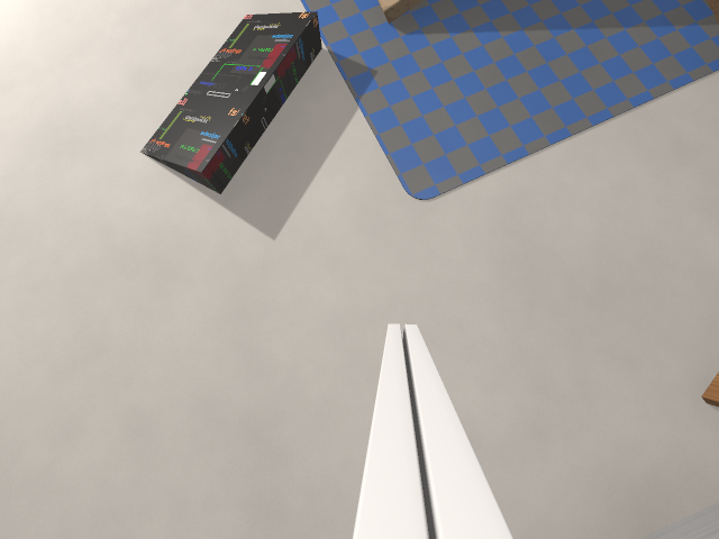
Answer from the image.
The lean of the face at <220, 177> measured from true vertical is 0 deg.
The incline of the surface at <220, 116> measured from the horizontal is 23 deg.
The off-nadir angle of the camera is 14 deg.
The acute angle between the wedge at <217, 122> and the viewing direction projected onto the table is 32 deg.
